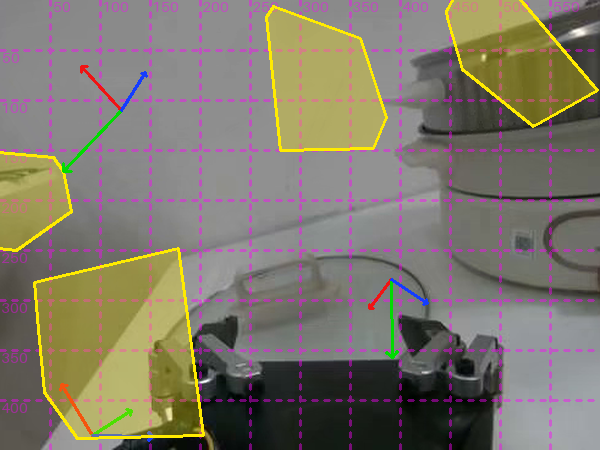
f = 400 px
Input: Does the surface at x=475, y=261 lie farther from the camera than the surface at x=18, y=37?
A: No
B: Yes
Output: A
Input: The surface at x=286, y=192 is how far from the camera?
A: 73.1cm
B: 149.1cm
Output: A
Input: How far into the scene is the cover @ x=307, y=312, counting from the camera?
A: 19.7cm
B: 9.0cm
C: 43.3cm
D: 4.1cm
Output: C
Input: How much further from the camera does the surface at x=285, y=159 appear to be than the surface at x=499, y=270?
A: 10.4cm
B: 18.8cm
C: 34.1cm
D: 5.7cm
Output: C
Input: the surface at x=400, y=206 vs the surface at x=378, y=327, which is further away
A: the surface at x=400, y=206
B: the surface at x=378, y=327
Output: A
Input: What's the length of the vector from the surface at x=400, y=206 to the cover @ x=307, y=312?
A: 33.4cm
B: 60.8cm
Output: A
